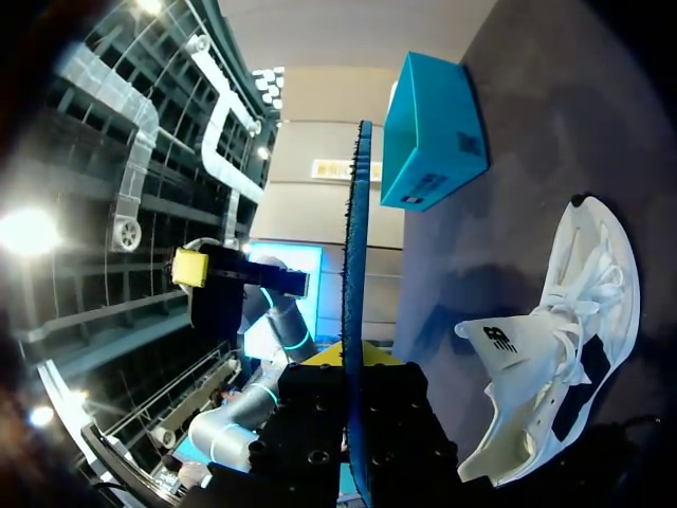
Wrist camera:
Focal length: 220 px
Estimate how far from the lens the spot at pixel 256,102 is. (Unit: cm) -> 487.8
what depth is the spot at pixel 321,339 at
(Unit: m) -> 1.868
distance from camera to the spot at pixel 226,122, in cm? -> 452.1
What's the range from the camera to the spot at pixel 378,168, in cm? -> 213.5
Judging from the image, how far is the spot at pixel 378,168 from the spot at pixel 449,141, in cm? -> 196.4
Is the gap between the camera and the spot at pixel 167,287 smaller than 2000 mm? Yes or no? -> No.
